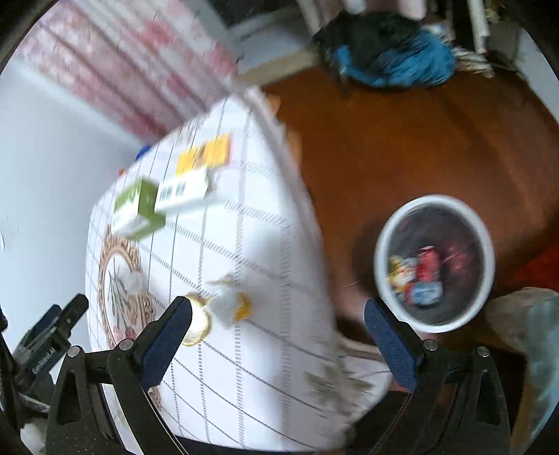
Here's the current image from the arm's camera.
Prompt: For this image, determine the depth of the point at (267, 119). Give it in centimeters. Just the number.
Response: 32.3

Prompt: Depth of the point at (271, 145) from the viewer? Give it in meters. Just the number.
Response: 0.295

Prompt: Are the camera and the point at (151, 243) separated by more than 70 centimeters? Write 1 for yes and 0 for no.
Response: 0

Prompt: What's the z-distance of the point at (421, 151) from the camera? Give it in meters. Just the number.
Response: 0.608

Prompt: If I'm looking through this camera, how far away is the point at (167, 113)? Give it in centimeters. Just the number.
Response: 73.8

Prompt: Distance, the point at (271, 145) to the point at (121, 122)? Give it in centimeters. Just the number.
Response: 87.3

